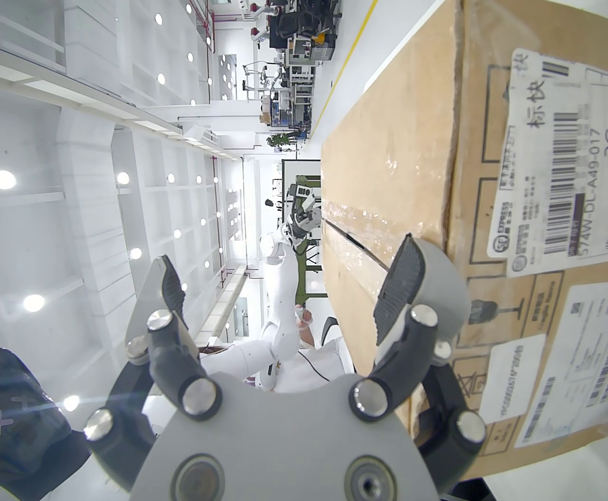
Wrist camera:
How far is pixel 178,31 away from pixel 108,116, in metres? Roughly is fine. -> 3.1
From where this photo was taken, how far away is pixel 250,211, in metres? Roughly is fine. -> 7.2
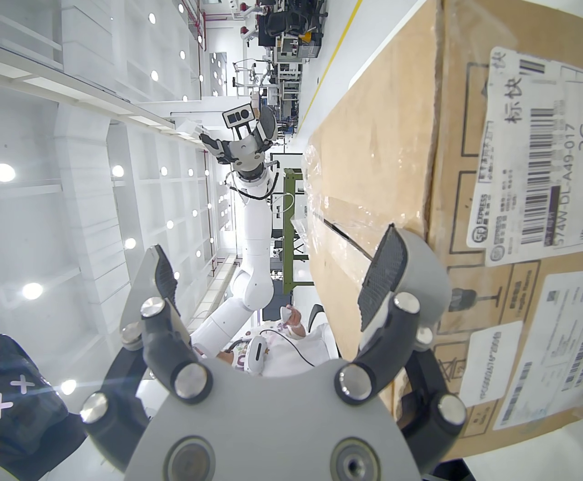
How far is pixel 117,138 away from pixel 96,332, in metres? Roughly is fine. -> 3.9
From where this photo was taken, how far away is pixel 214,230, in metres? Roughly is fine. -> 7.5
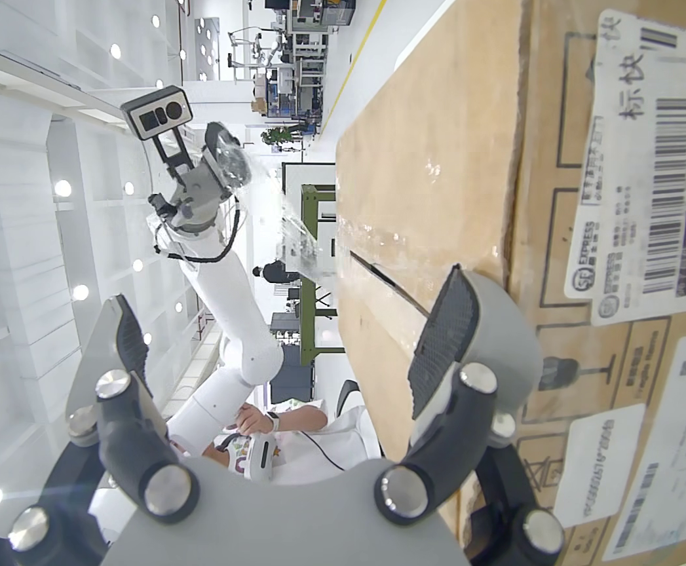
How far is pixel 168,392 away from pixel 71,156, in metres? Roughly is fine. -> 4.5
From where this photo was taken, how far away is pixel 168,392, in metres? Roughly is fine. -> 5.9
